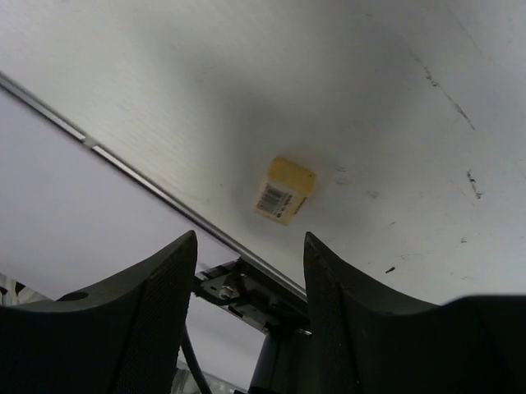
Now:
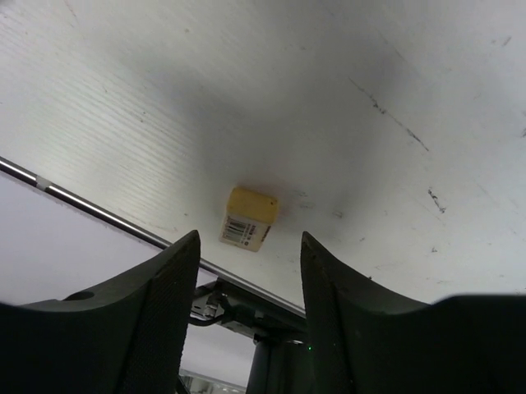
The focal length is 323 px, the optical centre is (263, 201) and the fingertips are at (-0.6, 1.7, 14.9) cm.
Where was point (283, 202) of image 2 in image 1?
[321, 176]
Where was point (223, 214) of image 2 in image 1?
[260, 183]
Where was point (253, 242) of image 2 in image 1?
[286, 214]
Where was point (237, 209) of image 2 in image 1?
[276, 178]
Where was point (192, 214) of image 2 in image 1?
[227, 185]
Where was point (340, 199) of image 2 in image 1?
[377, 177]
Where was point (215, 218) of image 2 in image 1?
[249, 190]
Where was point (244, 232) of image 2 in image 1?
[279, 202]
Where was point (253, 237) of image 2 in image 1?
[287, 208]
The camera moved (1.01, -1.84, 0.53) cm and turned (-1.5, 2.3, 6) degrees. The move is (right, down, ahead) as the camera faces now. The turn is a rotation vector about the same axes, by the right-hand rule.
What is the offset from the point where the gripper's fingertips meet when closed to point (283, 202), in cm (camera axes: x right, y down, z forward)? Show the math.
In image 1: (321, 176)
Lens distortion: small
Corrected for the turn = (321, 176) rotated by (1.5, -2.3, -6) degrees = (305, 162)
Disparity in y = 162 − 202 = -40 px
Pixels from centre = 162 − 201 = -39 px
Depth = (focal length × move down − pixels from centre × move ahead) / disparity = (323 × (-1.84) − (-39) × 0.53) / (-40) = (-594.32 − (-20.67)) / (-40) = -573.65 / (-40) = 14.3 cm
Right of the camera = (x − centre x) × depth / focal length = (283 − 263) × 14.3 / 323 = 0.9 cm
Down from the camera = (y − centre y) × depth / focal length = (202 − 201) × 14.3 / 323 = 0.0 cm
Offset = (right, down, depth) − fingertips = (0.9, 0.0, 14.3) − (-0.6, 1.7, 14.9) = (1.5, -1.7, -0.6) cm
Between the fingers? maybe
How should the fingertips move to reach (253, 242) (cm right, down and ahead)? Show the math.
In image 1: (286, 214)
Lens distortion: small
Corrected for the turn = (286, 214) rotated by (1.5, -2.3, -6) degrees = (274, 204)
Disparity in y = 204 − 242 = -38 px
Pixels from centre = 204 − 201 = 3 px
Depth = (focal length × move down − pixels from centre × move ahead) / disparity = (323 × (-1.84) − 3 × 0.53) / (-38) = (-594.32 − 1.59) / (-38) = -595.91 / (-38) = 15.7 cm
Right of the camera = (x − centre x) × depth / focal length = (253 − 263) × 15.7 / 323 = -0.5 cm
Down from the camera = (y − centre y) × depth / focal length = (242 − 201) × 15.7 / 323 = 2.0 cm
Offset = (right, down, depth) − fingertips = (-0.5, 2.0, 15.7) − (-0.6, 1.7, 14.9) = (0.1, 0.3, 0.8) cm
Between the fingers? yes
